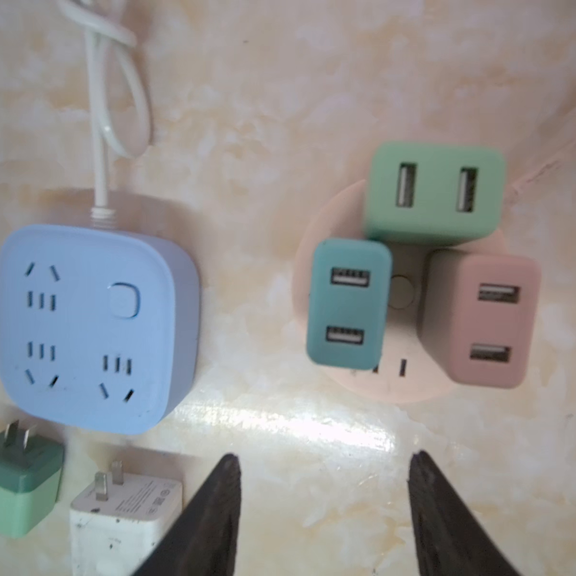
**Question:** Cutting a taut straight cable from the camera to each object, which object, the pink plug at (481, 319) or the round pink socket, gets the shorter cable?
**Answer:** the pink plug

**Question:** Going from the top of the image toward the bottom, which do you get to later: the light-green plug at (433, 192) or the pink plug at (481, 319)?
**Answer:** the pink plug

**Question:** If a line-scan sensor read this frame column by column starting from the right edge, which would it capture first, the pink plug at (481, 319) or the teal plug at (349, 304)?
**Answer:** the pink plug

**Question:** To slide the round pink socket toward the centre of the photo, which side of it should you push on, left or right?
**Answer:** right

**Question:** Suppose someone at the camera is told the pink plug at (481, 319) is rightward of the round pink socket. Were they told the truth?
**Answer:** yes

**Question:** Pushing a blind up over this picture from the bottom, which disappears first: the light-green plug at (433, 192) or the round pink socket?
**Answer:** the round pink socket

